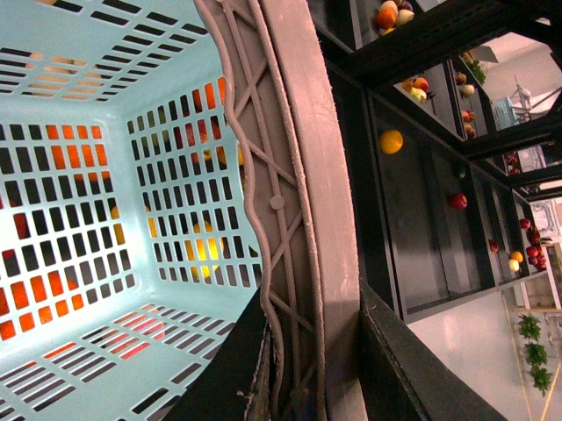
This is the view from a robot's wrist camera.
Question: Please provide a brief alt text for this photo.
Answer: Pale slotted container beside dark display trays

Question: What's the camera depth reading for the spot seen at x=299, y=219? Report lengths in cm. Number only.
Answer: 7.9

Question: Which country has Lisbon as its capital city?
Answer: Lisbon is the capital city of Portugal.

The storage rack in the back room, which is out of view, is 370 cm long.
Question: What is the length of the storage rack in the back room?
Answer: The storage rack in the back room is 370 cm long.

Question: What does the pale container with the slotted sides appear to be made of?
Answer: The pale slotted container appears to be made of plastic.

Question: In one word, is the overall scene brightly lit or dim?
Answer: Bright

